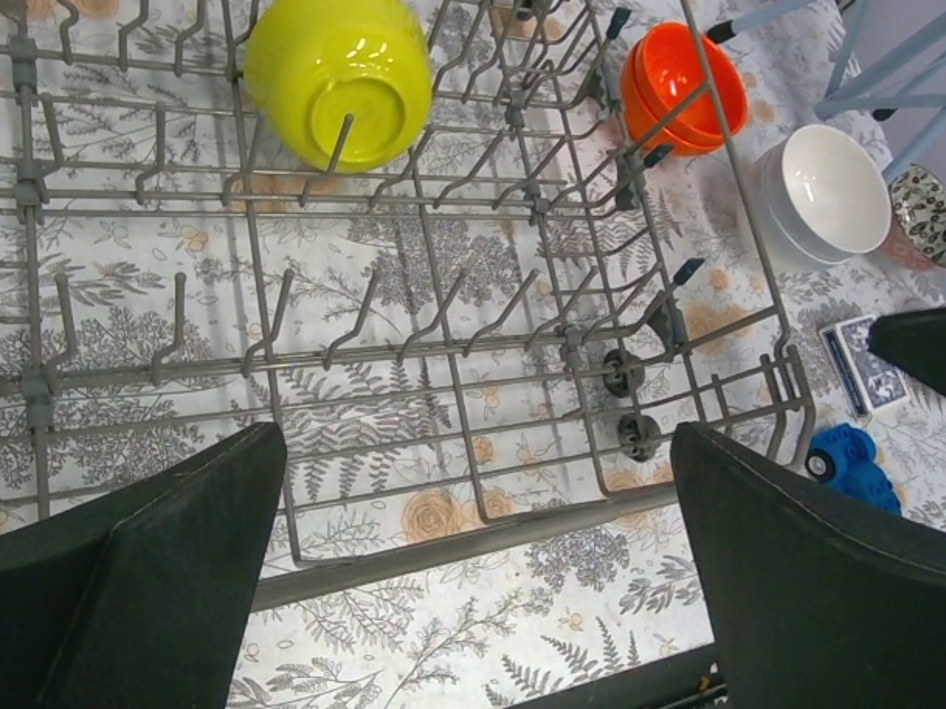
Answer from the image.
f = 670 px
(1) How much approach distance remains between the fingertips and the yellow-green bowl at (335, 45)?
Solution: ~26.6 centimetres.
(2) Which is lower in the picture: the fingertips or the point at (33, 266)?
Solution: The fingertips.
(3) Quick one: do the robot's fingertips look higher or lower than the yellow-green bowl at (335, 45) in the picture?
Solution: Lower.
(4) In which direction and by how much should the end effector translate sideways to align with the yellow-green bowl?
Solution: Left by 8.1 centimetres.
